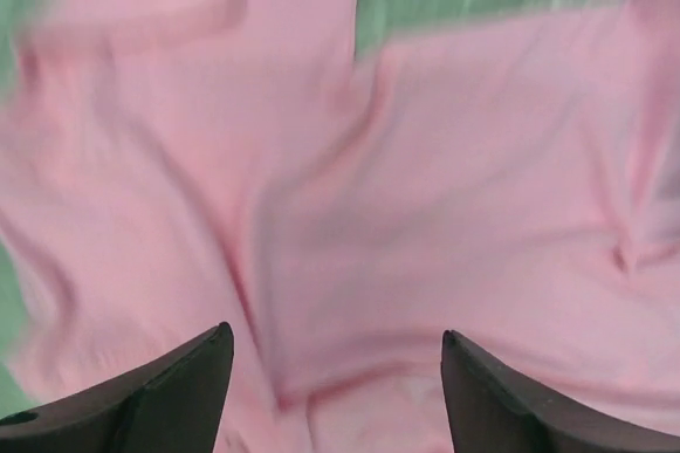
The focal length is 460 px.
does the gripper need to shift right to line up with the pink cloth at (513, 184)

yes

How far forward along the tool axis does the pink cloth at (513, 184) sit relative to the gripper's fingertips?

about 178 mm

